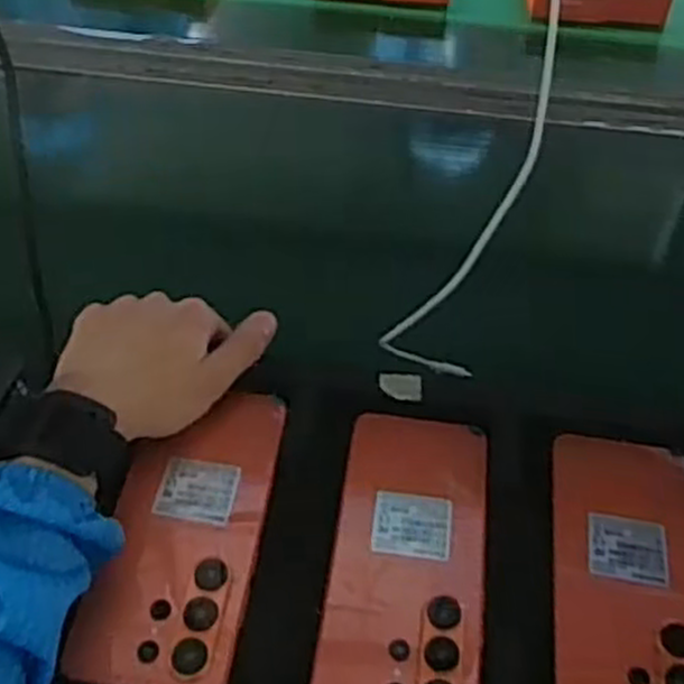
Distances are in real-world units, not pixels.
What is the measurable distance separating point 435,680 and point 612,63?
3.350 feet

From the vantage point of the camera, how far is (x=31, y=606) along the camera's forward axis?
1.209 ft

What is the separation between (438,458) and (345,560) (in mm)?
78

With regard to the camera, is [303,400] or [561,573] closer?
[561,573]

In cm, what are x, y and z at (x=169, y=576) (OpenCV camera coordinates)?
(-8.4, 11.4, 44.4)

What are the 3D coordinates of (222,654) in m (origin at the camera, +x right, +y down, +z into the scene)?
(-0.054, 0.142, 0.420)

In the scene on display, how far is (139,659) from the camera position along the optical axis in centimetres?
41.6

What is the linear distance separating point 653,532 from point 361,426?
0.536ft

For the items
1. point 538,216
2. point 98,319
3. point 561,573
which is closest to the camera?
point 561,573

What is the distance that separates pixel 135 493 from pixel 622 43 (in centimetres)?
100.5

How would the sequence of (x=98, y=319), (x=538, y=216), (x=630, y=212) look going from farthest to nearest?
(x=538, y=216)
(x=630, y=212)
(x=98, y=319)

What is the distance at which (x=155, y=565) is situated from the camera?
1.469 ft

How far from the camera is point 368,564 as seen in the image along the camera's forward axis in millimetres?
449

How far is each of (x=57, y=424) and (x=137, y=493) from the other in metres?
0.067

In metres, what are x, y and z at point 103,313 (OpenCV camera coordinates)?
(-0.136, -0.017, 0.510)

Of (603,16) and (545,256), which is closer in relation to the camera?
(603,16)

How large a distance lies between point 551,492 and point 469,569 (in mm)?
68

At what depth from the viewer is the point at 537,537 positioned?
0.461m

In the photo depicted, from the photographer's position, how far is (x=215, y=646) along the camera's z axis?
0.422 m

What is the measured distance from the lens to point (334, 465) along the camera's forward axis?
0.486 meters

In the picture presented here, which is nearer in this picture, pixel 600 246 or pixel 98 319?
pixel 98 319

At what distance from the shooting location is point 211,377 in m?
0.495

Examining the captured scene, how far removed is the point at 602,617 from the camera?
0.430m
